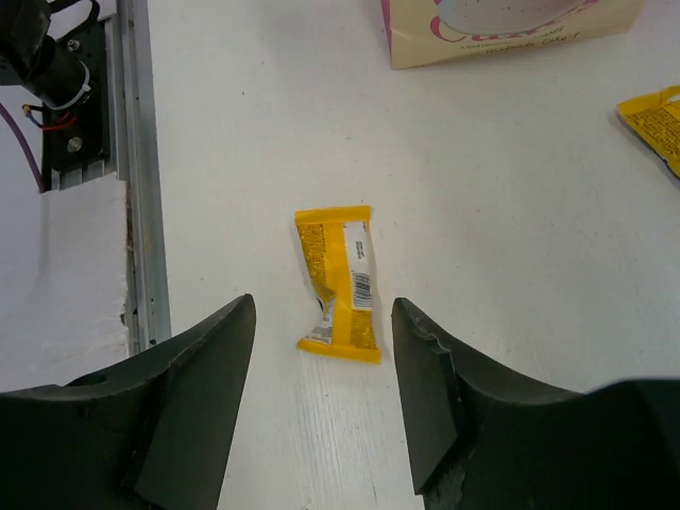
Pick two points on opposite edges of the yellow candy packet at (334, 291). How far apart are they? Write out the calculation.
Actual size ~ 12.3 cm
Edges: (329, 208), (339, 357)
Apparent size = sqrt((339 - 329)**2 + (357 - 208)**2) = 149 px
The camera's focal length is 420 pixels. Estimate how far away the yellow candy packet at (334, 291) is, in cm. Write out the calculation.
Depth = focal length * actual size / apparent size = 420 * 12.3 / 149 = 34.7 cm
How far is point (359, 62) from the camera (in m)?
0.419
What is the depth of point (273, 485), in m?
0.323
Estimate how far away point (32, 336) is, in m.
0.418
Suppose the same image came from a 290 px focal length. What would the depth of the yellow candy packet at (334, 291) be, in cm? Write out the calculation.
Depth = focal length * actual size / apparent size = 290 * 12.3 / 149 = 23.9 cm
